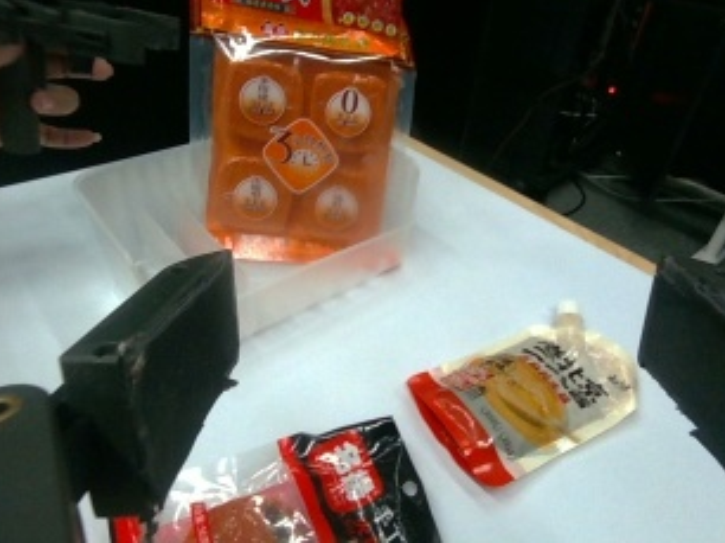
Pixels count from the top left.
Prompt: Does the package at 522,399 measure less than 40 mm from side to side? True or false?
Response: false

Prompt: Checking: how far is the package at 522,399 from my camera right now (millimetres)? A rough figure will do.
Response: roughly 330 mm

